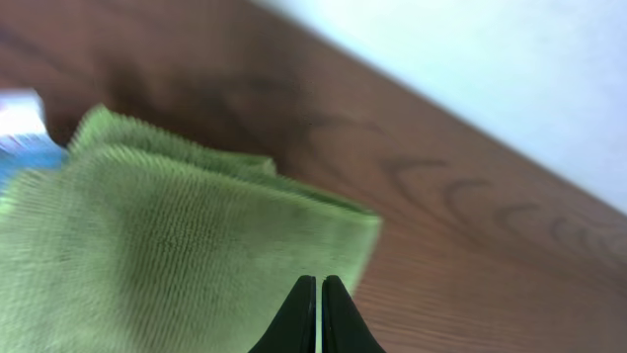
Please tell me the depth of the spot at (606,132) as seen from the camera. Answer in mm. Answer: Around 422 millimeters.
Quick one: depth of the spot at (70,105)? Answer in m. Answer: Around 0.219 meters.
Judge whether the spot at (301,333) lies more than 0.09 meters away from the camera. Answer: Nope.
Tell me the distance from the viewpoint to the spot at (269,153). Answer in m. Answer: Around 0.285 meters.
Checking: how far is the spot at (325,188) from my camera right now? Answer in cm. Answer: Around 30.7 centimeters.
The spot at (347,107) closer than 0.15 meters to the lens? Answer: Nope.
